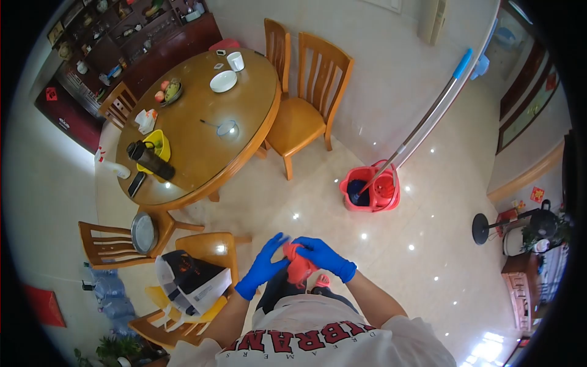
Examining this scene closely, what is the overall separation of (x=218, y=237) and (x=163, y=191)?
1.346 feet

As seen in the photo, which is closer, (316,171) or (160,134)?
(160,134)

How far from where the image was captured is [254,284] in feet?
1.344

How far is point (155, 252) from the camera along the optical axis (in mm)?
1003

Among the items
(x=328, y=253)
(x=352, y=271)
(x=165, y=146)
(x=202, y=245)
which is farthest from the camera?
(x=202, y=245)

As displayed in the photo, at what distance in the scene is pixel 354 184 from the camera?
128.3 cm

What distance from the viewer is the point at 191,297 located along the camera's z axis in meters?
0.606

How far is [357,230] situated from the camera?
4.506 ft

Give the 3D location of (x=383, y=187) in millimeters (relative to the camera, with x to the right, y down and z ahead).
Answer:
(671, 60, 1226)

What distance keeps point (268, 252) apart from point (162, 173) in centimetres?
64.5

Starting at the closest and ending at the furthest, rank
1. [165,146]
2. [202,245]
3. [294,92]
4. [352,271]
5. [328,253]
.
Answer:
[352,271] < [328,253] < [165,146] < [202,245] < [294,92]

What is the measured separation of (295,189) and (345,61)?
0.995 m

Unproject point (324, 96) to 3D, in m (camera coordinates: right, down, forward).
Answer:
(0.221, -0.529, 1.105)

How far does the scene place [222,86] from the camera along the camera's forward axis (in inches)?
34.14

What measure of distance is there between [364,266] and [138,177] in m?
1.663

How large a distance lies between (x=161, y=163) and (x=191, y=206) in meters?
0.975

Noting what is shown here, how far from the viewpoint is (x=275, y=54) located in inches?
48.40

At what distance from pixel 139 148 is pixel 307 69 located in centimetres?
108.4

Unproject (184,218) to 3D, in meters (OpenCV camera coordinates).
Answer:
(-0.994, 0.364, 1.551)

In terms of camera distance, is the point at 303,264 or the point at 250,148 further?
the point at 250,148

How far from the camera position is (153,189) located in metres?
0.761

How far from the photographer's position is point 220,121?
857 mm

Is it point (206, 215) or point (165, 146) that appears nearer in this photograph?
point (165, 146)
